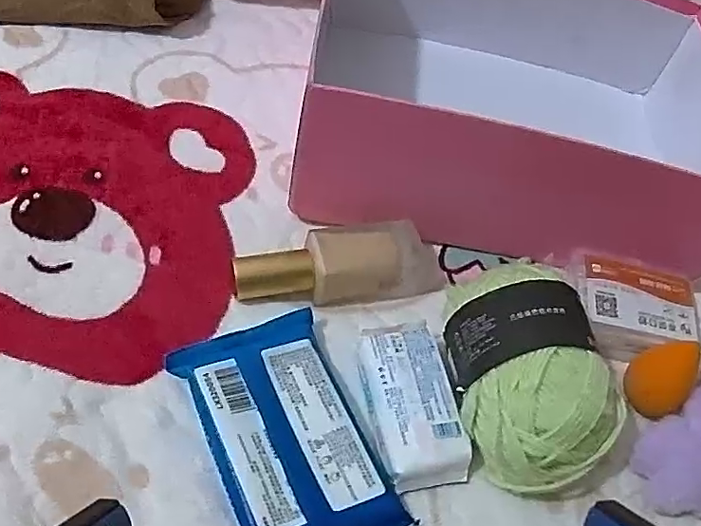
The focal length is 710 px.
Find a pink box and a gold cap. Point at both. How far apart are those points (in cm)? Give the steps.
Pink box: pixel (521, 101), depth ≈ 50.5 cm
Gold cap: pixel (262, 276), depth ≈ 38.9 cm
Difference in the image plane ≈ 23.3 cm
Depth difference = 50.5 − 38.9 = 11.6 cm
Total distance = √(difference in the image plane² + depth difference²) = √(23.3² + 11.6²) = 26.0 cm
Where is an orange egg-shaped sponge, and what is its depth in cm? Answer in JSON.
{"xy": [663, 375], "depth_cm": 38.8}
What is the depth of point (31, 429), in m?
0.350
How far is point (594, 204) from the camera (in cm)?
39.9
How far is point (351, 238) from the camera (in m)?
0.404
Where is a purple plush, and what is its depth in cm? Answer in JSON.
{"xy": [700, 460], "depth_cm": 38.9}
